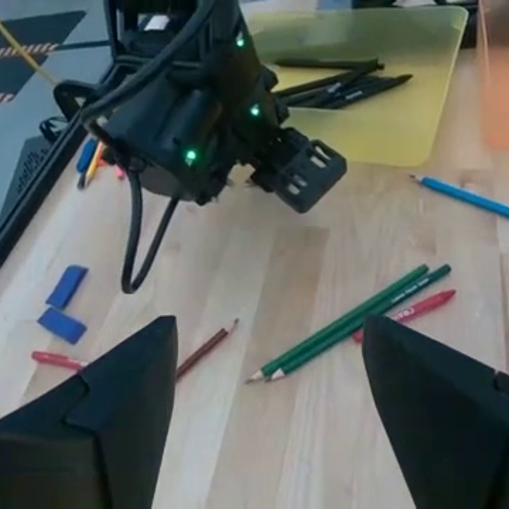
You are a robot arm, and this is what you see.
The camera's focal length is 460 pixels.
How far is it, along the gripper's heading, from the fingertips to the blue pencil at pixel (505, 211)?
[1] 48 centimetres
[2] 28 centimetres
2

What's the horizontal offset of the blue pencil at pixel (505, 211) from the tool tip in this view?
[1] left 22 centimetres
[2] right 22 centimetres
2

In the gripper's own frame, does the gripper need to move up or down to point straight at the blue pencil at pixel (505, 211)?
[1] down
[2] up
1

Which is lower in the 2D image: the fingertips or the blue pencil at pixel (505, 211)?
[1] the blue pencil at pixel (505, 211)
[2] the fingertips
2

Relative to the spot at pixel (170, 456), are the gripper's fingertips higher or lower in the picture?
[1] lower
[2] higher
2

